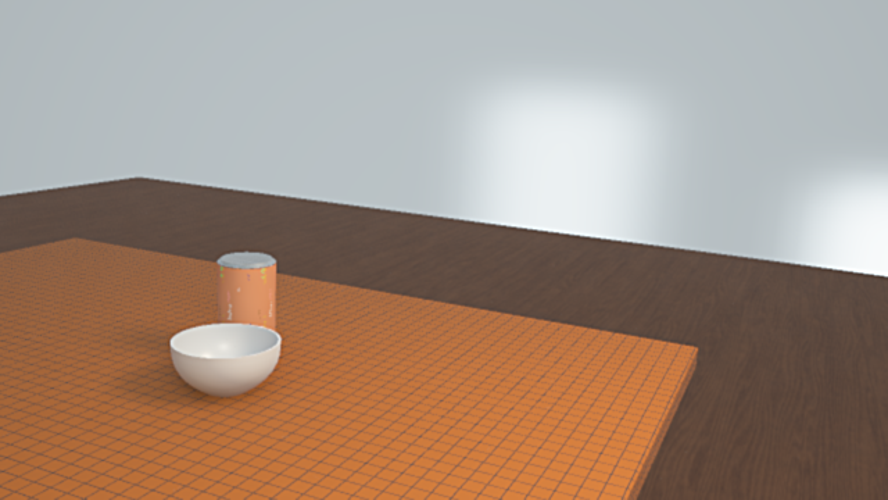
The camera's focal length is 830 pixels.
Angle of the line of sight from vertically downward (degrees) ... 77 deg
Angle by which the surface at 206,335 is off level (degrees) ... 84 deg
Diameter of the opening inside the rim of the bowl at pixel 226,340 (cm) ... 11 centimeters
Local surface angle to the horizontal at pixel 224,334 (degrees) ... 83 deg
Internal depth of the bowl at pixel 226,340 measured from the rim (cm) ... 5 centimeters
